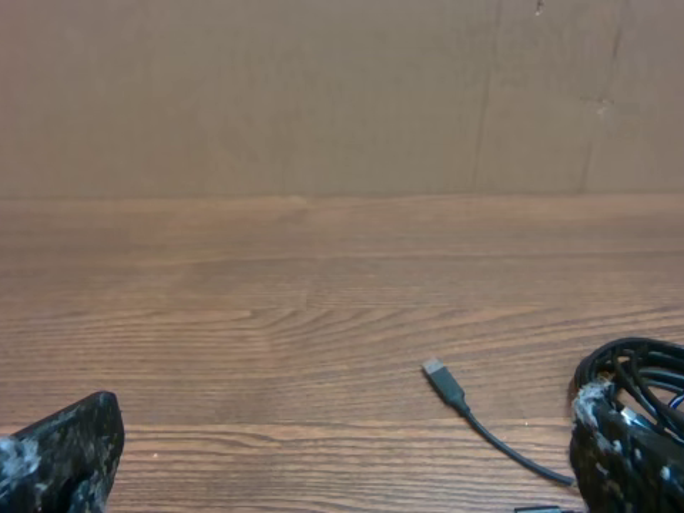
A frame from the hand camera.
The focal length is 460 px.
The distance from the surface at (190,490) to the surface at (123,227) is 37.7 centimetres.
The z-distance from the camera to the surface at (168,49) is 53.6 centimetres.
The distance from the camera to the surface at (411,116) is 56.9 centimetres.
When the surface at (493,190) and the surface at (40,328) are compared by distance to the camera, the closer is the surface at (40,328).
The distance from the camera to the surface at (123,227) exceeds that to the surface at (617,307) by 15.7 centimetres.
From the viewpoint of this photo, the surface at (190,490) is 25.8 centimetres away.
